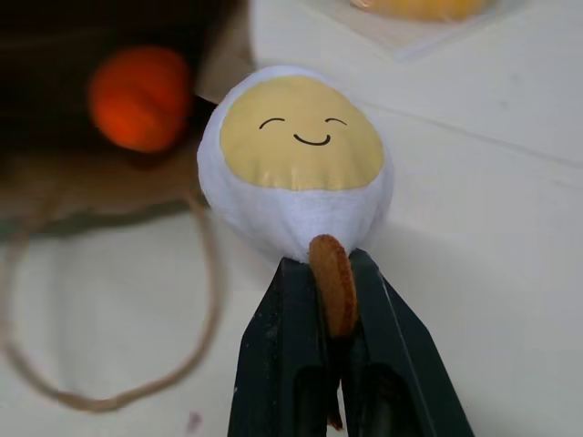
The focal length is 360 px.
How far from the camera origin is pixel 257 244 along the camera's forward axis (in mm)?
99

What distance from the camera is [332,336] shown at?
0.07m

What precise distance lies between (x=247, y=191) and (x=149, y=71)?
134 millimetres

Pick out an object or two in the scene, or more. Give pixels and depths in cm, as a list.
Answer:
- white oval plush toy (297,174): 9.5 cm

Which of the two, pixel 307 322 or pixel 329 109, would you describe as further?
pixel 329 109

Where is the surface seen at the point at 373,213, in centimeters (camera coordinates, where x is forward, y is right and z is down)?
(10.1, 2.4, -0.1)

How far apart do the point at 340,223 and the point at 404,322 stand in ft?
0.10

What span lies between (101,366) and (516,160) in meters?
0.28

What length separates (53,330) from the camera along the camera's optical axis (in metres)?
0.17

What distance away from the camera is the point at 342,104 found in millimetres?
122

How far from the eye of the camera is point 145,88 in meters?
0.19

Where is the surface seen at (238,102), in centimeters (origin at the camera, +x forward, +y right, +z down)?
(11.9, -1.6, -3.8)

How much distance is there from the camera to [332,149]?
0.335 feet

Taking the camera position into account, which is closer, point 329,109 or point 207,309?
point 329,109

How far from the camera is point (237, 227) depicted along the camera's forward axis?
0.10m

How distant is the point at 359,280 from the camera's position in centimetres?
7.4

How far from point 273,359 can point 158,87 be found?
17.5 centimetres

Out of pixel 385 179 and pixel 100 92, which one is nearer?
pixel 385 179
